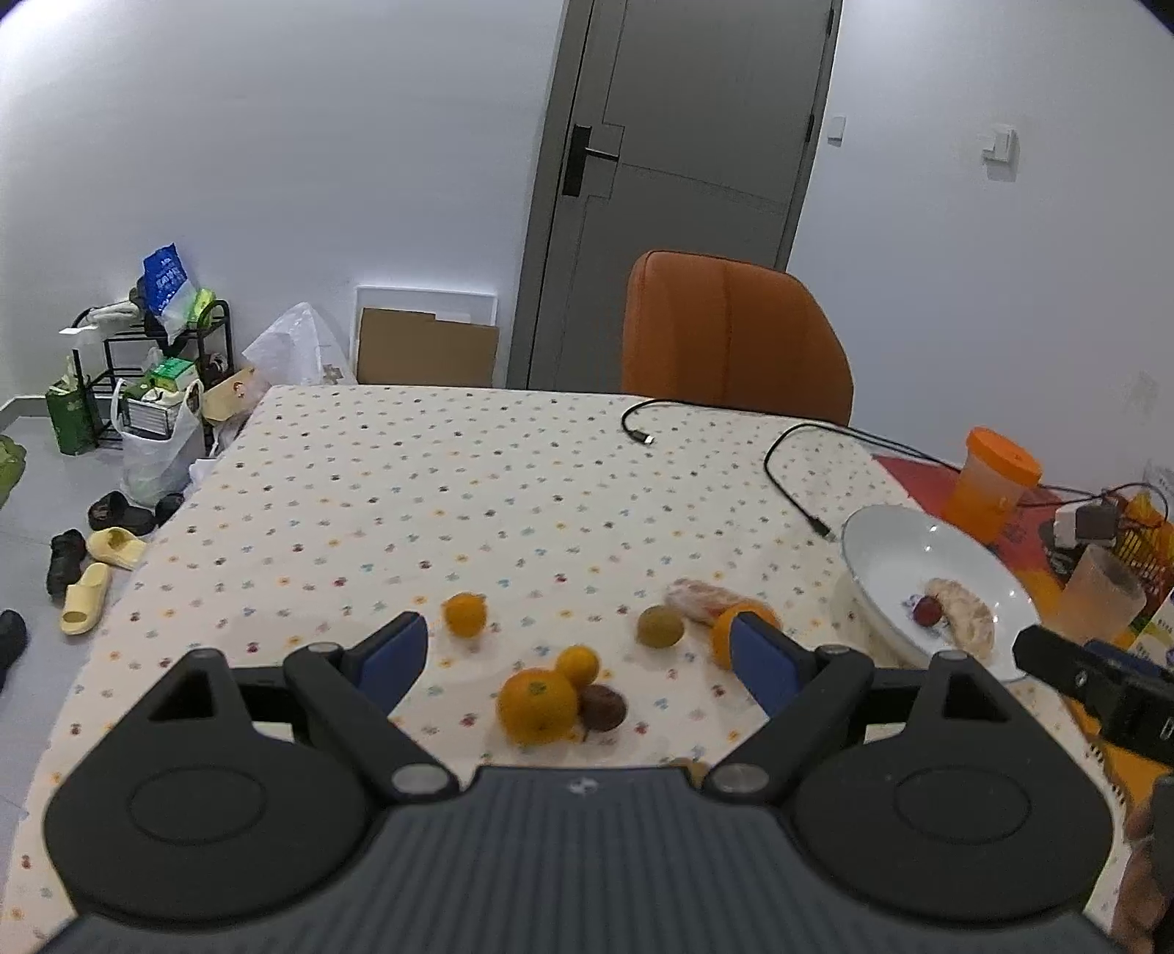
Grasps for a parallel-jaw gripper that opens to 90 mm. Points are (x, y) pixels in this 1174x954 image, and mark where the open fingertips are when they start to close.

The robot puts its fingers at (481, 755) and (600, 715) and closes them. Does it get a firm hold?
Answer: No

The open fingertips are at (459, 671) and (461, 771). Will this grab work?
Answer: No

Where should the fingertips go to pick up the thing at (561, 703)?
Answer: [[531, 779], [532, 665]]

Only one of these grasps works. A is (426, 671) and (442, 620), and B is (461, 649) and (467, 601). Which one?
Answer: B

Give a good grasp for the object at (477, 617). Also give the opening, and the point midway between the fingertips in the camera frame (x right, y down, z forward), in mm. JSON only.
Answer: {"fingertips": [[407, 618], [522, 626]], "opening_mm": 66, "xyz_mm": [-67, 76, 301]}

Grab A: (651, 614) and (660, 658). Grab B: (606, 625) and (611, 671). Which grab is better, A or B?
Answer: A

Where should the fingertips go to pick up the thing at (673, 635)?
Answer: [[628, 597], [691, 674]]

